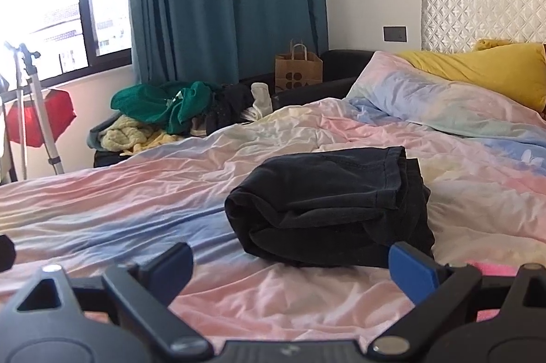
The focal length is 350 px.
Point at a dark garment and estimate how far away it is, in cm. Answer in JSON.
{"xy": [325, 209], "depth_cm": 44.5}
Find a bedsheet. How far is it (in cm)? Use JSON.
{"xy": [521, 190], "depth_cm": 54.1}
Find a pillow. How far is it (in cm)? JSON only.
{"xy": [513, 71], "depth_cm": 93.1}
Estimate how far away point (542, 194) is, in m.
0.52
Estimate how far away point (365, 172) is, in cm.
53.7
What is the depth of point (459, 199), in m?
0.56
